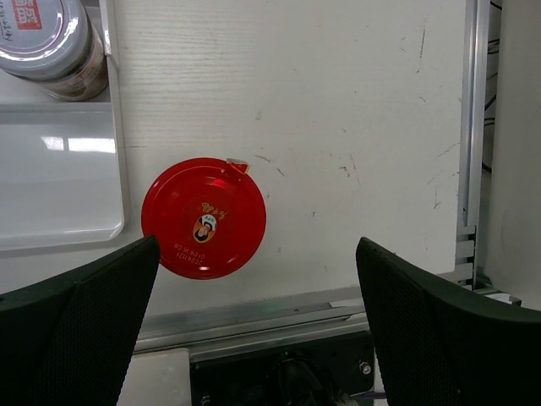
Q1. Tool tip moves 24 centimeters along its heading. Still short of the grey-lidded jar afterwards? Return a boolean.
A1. false

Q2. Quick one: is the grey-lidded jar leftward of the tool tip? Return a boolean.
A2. true

